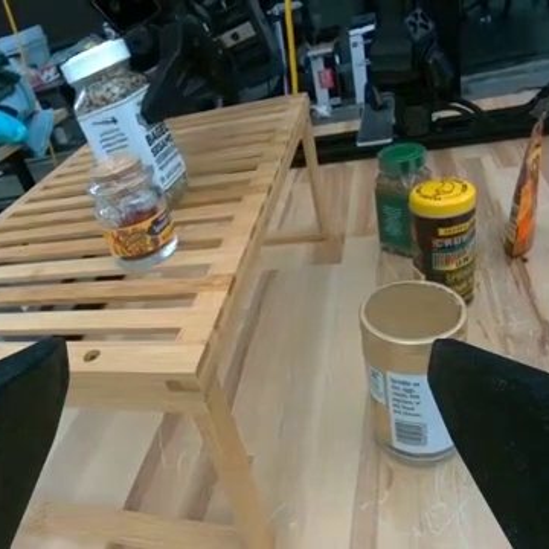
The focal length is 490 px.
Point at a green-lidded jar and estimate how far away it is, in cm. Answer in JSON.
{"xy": [404, 173], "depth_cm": 46.1}
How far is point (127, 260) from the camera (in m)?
0.293
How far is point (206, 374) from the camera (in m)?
0.220
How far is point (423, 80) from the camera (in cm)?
66.1
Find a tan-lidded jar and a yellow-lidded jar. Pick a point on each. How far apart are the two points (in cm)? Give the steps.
Tan-lidded jar: at (415, 311), depth ≈ 31.7 cm
Yellow-lidded jar: at (441, 197), depth ≈ 37.5 cm
Difference across the image ≈ 9.5 cm
Depth difference = 37.5 − 31.7 = 5.8 cm
Straight-line distance = √(difference across the image² + depth difference²) = √(9.5² + 5.8²) = 11.1 cm
